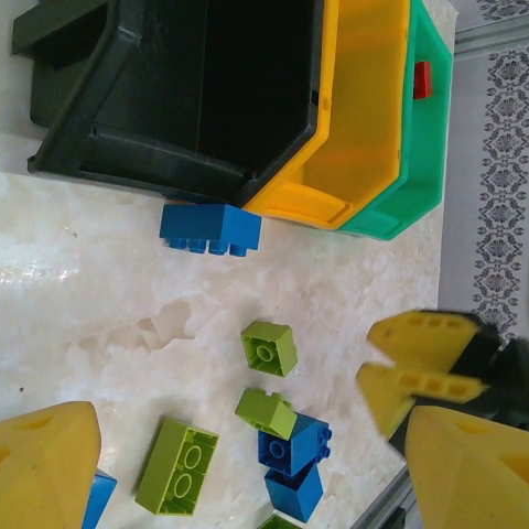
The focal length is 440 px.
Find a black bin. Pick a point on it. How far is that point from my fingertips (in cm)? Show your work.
Where the fingertips would meet: pixel (253, 426), depth: about 9.4 cm
Black bin: pixel (184, 99), depth: about 25.2 cm
Ahead = object depth - fingertip depth = 25.2 - 9.4 = 15.8 cm
Right of the fingertips: about -3.9 cm
Down from the fingertips: about -13.2 cm
Distance = sqrt(ahead^2 + right^2 + down^2) = sqrt(15.8^2 + (-3.9)^2 + (-13.2)^2) = 21.0 cm
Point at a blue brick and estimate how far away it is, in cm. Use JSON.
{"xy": [218, 228], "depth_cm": 22.1}
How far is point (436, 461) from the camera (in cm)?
8.0
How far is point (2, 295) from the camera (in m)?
0.184
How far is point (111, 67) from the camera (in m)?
0.139
